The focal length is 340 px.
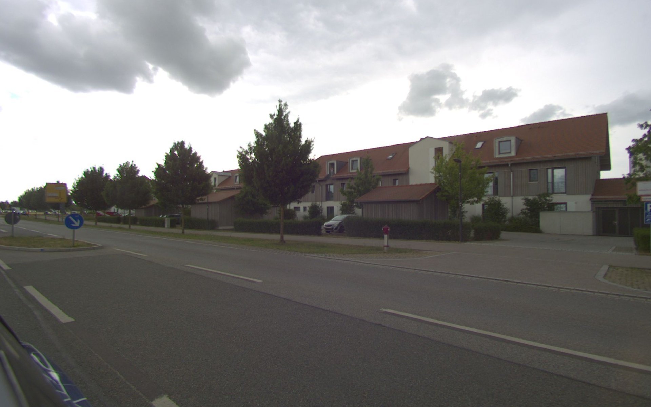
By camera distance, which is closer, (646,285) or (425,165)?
(646,285)

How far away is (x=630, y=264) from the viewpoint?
1045cm

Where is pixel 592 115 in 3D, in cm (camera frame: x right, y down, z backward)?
(2456, -760, -3050)

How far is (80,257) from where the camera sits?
10328 millimetres

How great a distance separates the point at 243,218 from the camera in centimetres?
3759

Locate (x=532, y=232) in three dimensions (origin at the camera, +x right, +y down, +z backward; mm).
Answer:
(16613, 2279, -26445)

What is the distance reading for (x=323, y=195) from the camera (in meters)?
45.4

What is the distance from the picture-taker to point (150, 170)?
2526 centimetres

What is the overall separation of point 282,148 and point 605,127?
92.3 feet

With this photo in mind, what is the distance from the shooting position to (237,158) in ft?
56.5

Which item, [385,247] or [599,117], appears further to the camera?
[599,117]

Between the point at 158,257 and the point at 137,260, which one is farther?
the point at 158,257

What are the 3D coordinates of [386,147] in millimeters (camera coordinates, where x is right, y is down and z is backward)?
(8703, -7027, -44849)

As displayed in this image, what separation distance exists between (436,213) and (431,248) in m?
8.83

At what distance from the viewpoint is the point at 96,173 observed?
1684 inches

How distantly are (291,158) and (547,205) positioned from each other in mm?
21659

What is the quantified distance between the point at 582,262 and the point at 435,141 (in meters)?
25.7

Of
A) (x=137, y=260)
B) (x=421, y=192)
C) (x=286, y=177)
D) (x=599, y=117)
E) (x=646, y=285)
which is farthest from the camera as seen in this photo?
(x=599, y=117)

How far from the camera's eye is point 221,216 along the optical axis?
117ft

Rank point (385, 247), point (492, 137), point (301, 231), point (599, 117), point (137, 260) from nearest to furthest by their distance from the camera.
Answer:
1. point (137, 260)
2. point (385, 247)
3. point (301, 231)
4. point (599, 117)
5. point (492, 137)

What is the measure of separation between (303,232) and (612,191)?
24.5m

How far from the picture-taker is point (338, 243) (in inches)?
713

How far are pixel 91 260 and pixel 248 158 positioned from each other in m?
9.34
